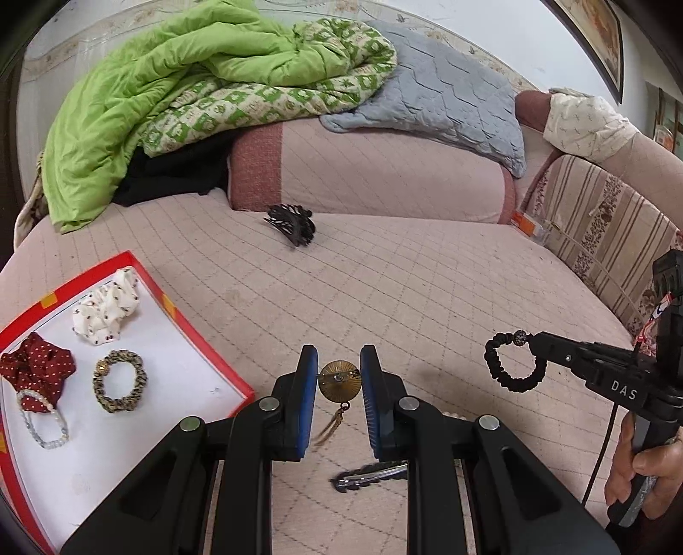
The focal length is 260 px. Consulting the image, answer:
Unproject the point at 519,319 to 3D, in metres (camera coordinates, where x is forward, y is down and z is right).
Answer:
(0.332, 0.053, 0.275)

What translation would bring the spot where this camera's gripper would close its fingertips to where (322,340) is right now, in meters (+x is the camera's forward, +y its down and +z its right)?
(0.121, 0.019, -0.017)

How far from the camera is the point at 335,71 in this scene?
1.288ft

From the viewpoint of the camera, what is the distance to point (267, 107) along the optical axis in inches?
15.53

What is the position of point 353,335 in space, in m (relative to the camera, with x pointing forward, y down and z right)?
(0.264, 0.051, 0.014)

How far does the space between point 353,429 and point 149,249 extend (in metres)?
0.348

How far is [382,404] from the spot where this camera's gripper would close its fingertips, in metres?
0.054

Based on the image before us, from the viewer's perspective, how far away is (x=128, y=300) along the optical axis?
0.182m

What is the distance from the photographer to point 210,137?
1.338 ft

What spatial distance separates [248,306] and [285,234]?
164 millimetres

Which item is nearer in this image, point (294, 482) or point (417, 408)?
point (417, 408)

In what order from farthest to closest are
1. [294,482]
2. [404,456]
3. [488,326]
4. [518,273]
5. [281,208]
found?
[518,273] > [281,208] > [488,326] > [294,482] > [404,456]

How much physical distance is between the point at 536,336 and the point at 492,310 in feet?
0.611

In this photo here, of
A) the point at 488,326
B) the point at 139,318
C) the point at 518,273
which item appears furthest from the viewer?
the point at 518,273

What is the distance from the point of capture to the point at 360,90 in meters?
0.425

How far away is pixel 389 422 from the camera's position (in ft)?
0.238

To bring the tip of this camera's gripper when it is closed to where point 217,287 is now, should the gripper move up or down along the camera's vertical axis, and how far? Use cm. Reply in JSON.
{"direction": "up", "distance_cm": 3.2}

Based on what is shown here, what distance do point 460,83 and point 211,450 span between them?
830 mm

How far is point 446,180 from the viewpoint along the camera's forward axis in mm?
563

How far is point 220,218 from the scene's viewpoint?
40.9cm

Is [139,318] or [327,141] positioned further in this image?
[327,141]

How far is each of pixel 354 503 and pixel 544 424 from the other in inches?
8.87

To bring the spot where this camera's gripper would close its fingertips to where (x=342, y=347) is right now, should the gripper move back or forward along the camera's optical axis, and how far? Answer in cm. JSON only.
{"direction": "forward", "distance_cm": 11.9}

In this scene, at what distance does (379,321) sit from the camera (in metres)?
0.286

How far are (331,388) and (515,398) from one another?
237 millimetres

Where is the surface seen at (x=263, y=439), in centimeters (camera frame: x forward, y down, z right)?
(6.4, 4.5, -2.2)

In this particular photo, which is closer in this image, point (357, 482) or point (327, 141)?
point (357, 482)
